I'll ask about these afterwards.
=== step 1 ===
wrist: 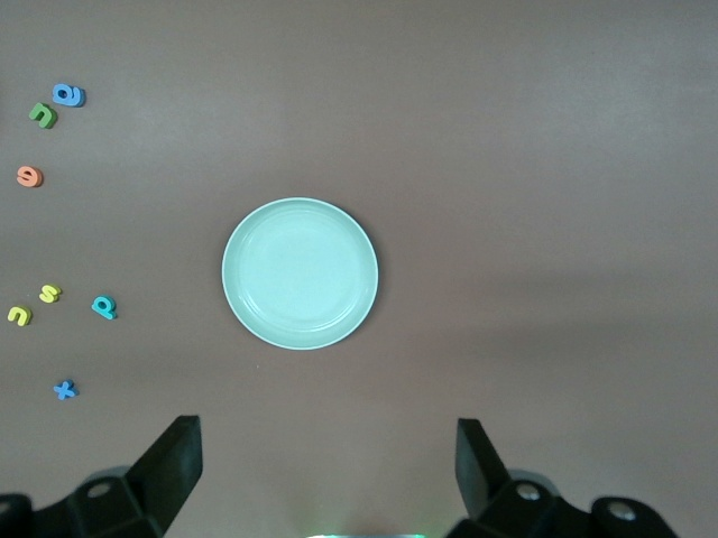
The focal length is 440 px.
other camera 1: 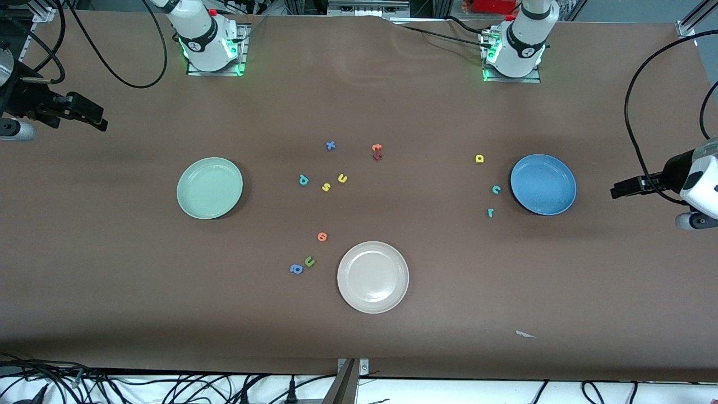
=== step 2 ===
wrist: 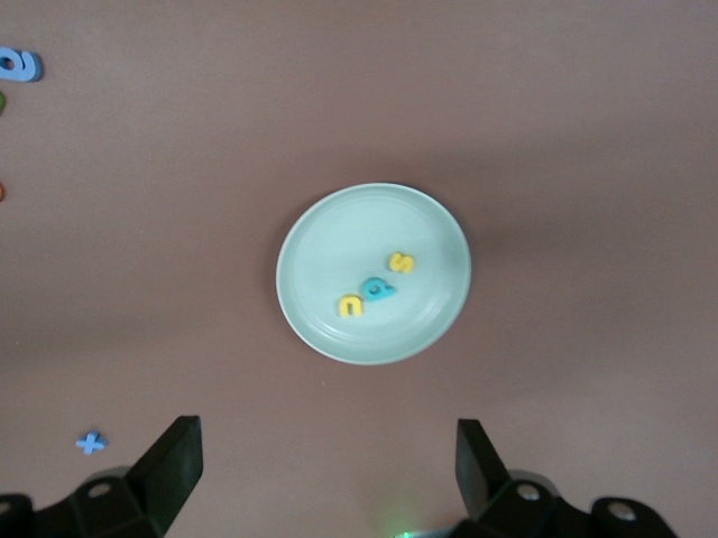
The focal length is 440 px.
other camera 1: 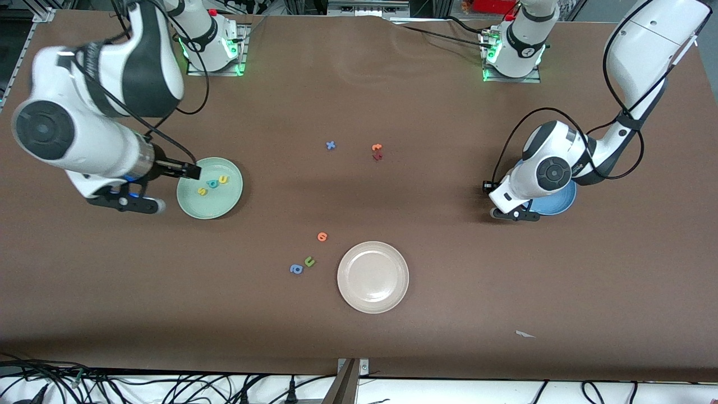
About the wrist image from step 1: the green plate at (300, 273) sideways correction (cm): 7 to the left
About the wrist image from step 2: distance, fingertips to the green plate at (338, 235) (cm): 29
